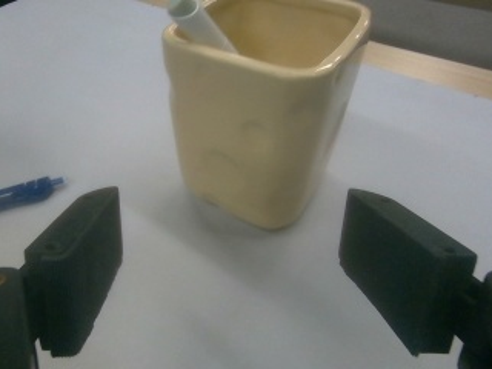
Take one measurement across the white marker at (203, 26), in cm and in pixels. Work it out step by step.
Real size ~ 1.2 cm
Opposite edges: (189, 37), (212, 20)
Size in pixels = sqrt((212 - 189)**2 + (37 - 20)**2) = 29 px
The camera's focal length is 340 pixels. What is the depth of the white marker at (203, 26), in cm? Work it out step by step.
Depth = focal length * real size / size in pixels = 340 * 1.2 / 29 = 14.1 cm
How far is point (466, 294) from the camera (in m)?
0.07
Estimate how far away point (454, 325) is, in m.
0.07
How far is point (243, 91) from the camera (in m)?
0.14
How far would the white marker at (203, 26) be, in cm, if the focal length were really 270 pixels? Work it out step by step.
Depth = focal length * real size / size in pixels = 270 * 1.2 / 29 = 11.2 cm
